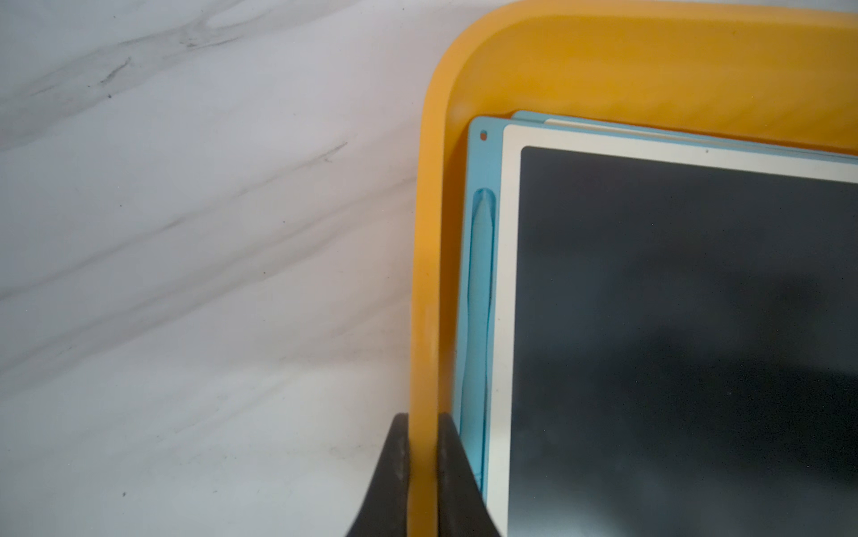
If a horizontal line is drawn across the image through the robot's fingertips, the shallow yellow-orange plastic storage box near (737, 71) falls above it.
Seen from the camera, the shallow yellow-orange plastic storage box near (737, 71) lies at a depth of 128 mm.
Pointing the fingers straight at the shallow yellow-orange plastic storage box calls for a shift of 133 mm right and 98 mm up.
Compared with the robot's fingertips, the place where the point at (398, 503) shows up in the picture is lower.
